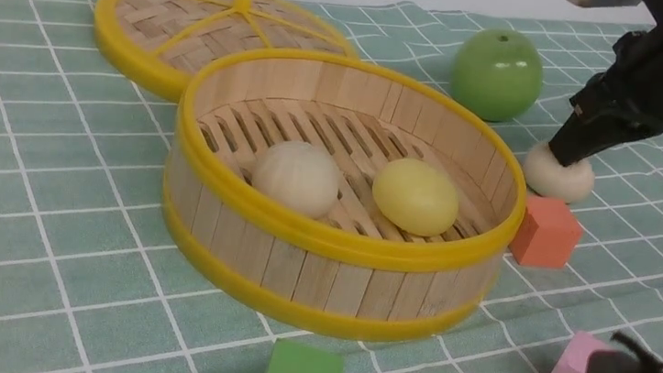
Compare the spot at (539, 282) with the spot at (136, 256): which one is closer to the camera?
spot at (136, 256)

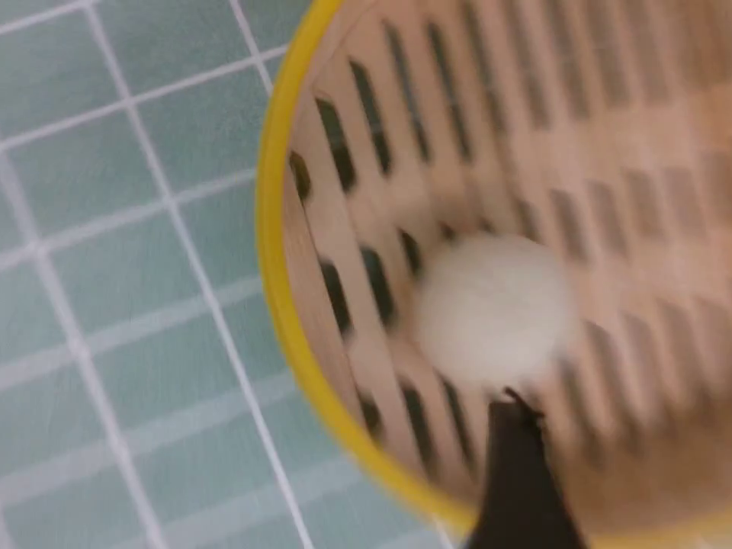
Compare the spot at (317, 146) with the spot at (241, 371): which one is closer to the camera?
spot at (317, 146)

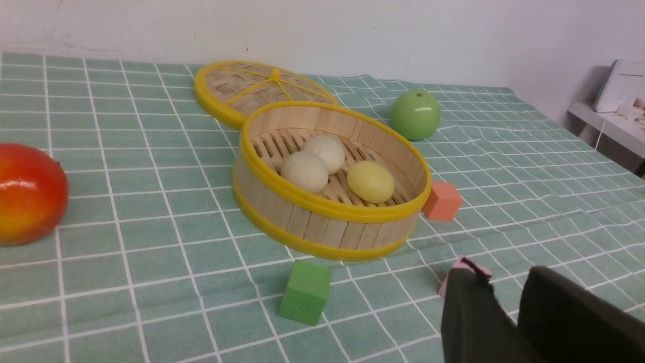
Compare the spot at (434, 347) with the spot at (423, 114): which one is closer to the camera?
spot at (434, 347)

